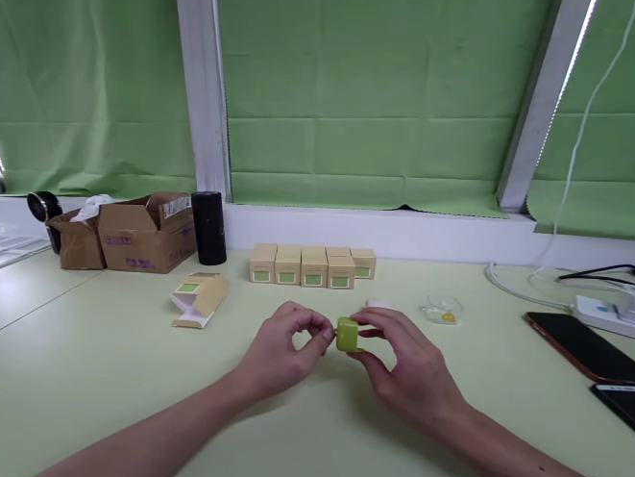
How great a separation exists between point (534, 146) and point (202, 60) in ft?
2.637

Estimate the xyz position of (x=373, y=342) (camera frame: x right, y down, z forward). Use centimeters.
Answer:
(6.2, 15.9, 39.5)

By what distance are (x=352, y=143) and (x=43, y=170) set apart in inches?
37.77

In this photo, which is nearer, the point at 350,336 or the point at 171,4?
the point at 350,336

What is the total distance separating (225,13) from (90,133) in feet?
1.782

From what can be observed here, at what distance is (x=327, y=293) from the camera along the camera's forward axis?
2.001ft

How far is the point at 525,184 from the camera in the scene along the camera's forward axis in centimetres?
77.8

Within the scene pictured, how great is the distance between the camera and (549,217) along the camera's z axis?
74.7 cm

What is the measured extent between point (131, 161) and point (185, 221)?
1.101 ft

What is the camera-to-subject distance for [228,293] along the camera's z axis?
598 millimetres

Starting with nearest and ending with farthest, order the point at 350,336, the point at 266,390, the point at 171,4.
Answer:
the point at 266,390, the point at 350,336, the point at 171,4

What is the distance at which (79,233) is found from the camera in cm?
63.3

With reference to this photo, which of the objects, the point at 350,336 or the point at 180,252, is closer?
the point at 350,336

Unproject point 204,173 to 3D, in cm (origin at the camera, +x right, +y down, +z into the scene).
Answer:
(-30.0, -22.6, 76.6)

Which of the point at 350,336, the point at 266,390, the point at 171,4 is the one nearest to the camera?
the point at 266,390

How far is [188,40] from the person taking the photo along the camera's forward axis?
1.975 feet

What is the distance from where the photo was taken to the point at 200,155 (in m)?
0.739

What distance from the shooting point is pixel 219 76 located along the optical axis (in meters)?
0.653

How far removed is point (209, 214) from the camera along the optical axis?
2.163 ft

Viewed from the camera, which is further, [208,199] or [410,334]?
[208,199]

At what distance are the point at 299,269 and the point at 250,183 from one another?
0.368 m

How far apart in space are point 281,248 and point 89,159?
690 millimetres

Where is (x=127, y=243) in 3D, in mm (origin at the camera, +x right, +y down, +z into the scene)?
(-407, 15, 625)
